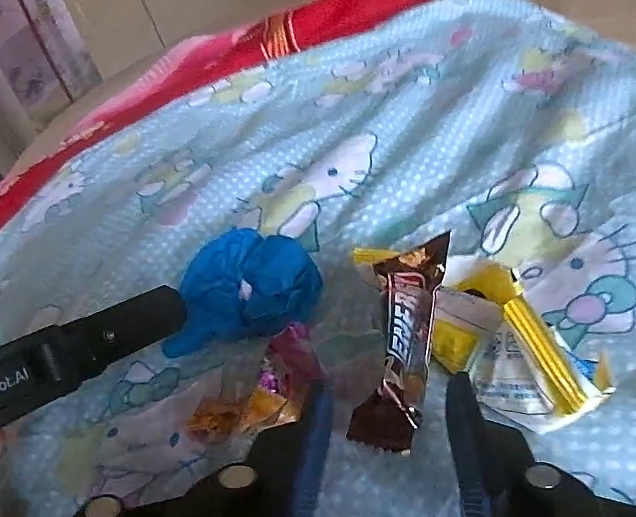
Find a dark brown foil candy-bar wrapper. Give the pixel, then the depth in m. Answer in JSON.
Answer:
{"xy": [401, 344], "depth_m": 0.139}

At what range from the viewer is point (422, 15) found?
43.3 centimetres

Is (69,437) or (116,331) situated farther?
(69,437)

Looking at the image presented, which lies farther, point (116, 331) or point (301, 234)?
point (301, 234)

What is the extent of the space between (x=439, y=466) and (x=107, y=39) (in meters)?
2.722

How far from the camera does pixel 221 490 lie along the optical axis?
0.073m

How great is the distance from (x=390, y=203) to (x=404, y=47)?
0.838 feet

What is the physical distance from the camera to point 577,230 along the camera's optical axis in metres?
0.188

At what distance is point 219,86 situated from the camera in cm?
45.1

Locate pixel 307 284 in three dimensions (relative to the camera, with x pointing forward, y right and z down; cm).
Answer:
(21.6, -0.5, 1.2)

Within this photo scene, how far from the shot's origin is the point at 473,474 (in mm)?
77

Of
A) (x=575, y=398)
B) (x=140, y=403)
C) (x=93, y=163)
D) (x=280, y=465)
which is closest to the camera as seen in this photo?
(x=280, y=465)

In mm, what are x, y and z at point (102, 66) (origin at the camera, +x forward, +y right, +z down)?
(2228, -1276, -1107)

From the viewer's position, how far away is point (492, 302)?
0.469 ft

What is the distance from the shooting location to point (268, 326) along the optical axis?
21.3 cm

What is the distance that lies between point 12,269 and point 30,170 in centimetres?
34.5

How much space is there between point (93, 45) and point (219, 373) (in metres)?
2.635

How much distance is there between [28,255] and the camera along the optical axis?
382 mm

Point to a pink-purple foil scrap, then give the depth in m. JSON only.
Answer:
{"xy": [289, 366], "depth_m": 0.150}
